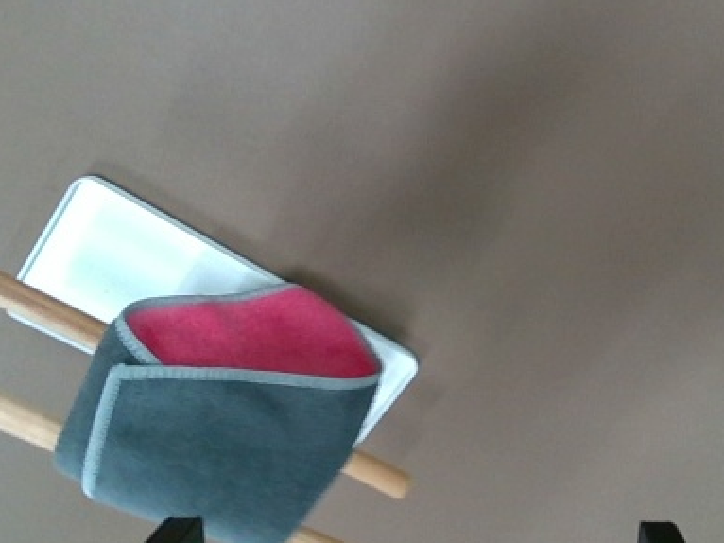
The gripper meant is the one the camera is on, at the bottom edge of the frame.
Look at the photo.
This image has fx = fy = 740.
Find the offset of the white tray at (110, 250) from the fingertip point, expressed in the gripper frame. Report lengths in cm. Roughly is fine. Tell me briefly.
Travel 21 centimetres left, 4 centimetres up and 28 centimetres forward.

Distance from the end of the fingers to the cloth at (220, 409), please. Report lengths in cm. Roughly is fine. Tell me briefly.
The cloth at (220, 409) is 23 centimetres away.

